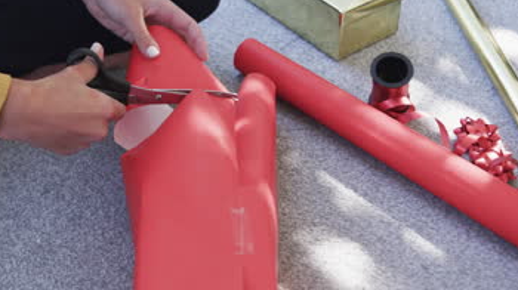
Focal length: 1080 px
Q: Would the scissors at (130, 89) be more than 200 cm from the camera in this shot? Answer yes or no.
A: No
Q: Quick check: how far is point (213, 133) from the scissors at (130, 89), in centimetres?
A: Best guess: 10.2 cm.
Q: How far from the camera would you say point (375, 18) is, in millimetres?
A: The camera is 1425 mm from point (375, 18).
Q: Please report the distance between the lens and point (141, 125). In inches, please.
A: The camera is 48.4 in from point (141, 125).
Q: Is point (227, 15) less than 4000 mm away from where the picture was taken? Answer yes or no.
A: Yes
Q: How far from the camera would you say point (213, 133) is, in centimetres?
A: Roughly 116.3 cm.
